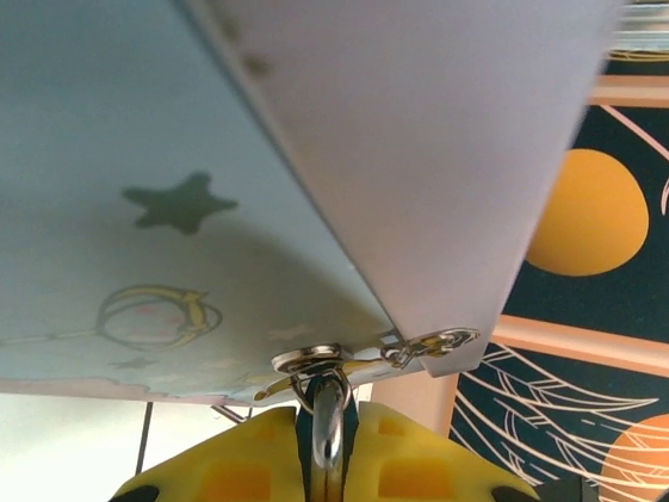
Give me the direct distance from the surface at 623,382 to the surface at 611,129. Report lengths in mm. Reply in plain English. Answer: Estimated: 340 mm.
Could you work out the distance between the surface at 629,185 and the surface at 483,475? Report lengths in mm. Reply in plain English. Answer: They're about 699 mm apart.
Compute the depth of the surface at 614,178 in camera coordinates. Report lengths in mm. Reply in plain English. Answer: Estimated at 650 mm.
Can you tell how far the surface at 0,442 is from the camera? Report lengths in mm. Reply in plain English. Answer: The camera is 127 mm from the surface at 0,442.
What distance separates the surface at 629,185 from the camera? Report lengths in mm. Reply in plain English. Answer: Roughly 644 mm.
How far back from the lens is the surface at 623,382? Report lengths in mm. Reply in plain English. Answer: 623 mm or so.
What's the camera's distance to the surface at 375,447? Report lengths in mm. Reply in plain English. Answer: I'd estimate 74 mm.
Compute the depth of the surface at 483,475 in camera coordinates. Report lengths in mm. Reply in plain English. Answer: Roughly 66 mm from the viewpoint.
